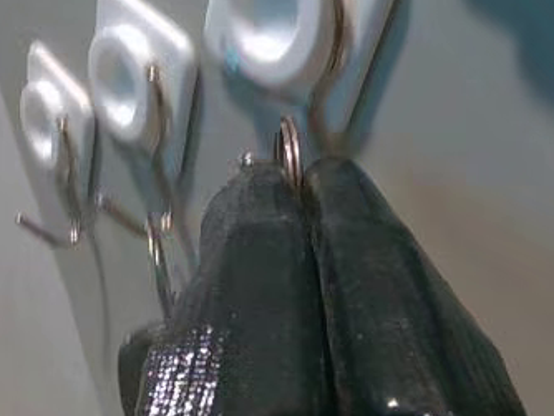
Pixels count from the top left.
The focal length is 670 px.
Of pixel x=488, y=126 and pixel x=98, y=169, which sits deeper in the scene?
=> Pixel x=98, y=169
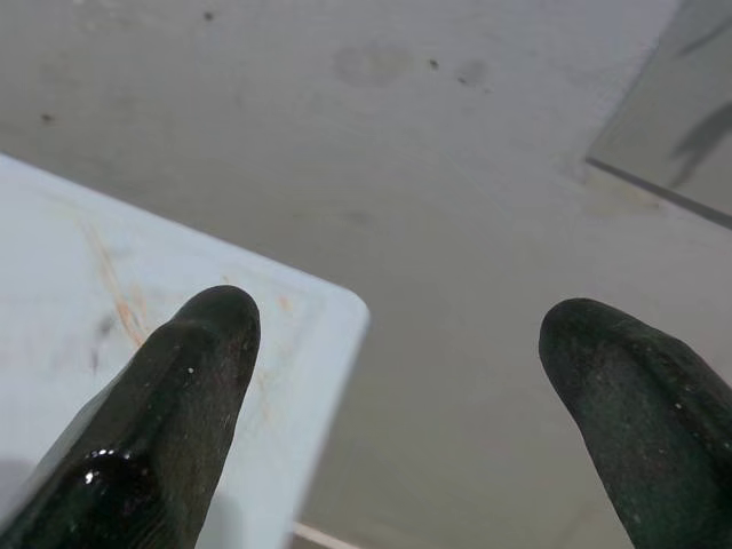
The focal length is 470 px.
Of pixel x=715, y=167 and pixel x=691, y=383, which sits deeper in the scene?
=> Pixel x=715, y=167
